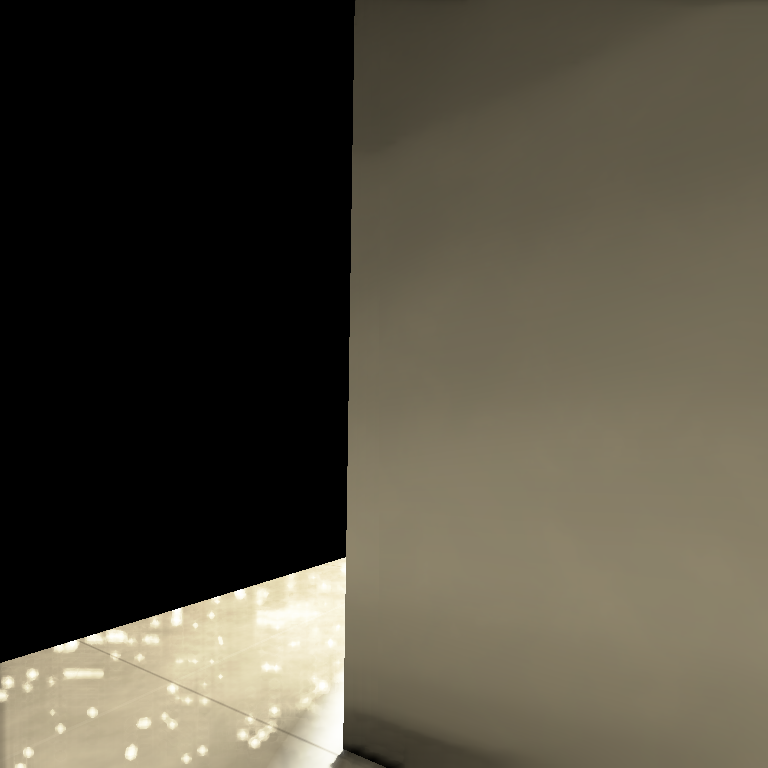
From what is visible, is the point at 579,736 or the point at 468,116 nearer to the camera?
the point at 579,736

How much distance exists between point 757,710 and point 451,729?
442mm

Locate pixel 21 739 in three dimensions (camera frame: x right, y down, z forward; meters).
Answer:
(-0.724, 0.710, 0.873)

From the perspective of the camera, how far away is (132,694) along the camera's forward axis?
104.1 cm

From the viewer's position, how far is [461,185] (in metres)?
0.892

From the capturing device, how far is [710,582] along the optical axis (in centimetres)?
59.4

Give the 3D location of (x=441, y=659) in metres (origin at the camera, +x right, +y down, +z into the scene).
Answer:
(0.101, 0.486, 0.771)

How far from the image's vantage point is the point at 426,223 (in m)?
0.924

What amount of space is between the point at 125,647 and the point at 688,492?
152.0cm

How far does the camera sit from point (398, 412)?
0.892 metres

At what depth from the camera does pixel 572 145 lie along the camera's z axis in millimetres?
783

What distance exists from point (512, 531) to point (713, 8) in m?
0.902

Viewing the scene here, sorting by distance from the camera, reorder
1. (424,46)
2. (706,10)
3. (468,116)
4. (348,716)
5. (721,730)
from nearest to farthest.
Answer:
(721,730), (706,10), (348,716), (468,116), (424,46)

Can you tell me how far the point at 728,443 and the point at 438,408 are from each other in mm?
444

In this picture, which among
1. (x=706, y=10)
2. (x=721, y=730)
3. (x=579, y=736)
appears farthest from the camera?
(x=706, y=10)

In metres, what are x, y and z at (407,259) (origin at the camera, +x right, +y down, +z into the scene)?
(0.050, -0.266, 0.936)

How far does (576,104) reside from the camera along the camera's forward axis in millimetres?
791

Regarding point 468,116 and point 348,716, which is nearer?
point 348,716

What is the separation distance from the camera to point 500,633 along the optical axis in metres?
0.726

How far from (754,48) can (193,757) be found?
152.3cm

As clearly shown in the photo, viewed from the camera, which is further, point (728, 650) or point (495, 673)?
point (495, 673)

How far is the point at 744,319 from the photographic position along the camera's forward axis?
0.617 meters

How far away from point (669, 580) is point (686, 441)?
0.198 m
